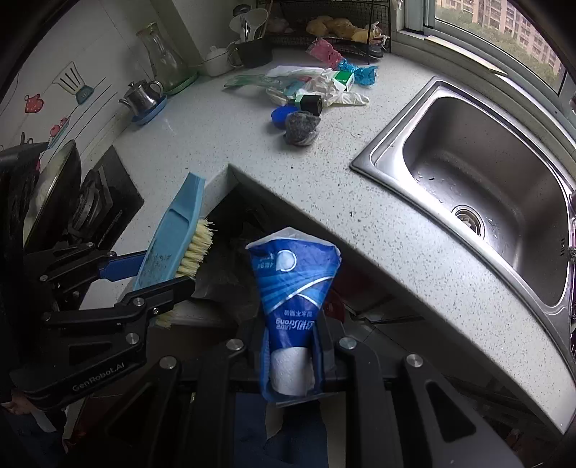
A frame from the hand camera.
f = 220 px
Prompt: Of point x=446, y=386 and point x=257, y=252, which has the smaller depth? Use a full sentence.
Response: From the camera's viewpoint, the closer of point x=446, y=386 and point x=257, y=252 is point x=446, y=386.

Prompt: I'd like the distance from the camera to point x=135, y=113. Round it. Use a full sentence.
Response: Point x=135, y=113 has a depth from the camera of 43 cm.

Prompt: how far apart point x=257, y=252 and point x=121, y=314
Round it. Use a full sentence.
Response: The distance separating point x=257, y=252 and point x=121, y=314 is roughly 8 cm.

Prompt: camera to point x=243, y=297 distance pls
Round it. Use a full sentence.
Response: From the lens, point x=243, y=297 is about 86 cm away.

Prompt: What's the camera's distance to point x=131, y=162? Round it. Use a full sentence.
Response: Judging by eye, point x=131, y=162 is 39 cm from the camera.

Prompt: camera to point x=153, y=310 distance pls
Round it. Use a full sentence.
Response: From the lens, point x=153, y=310 is about 10 cm away.

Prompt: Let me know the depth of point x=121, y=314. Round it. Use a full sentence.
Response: Point x=121, y=314 is at a depth of 8 cm.

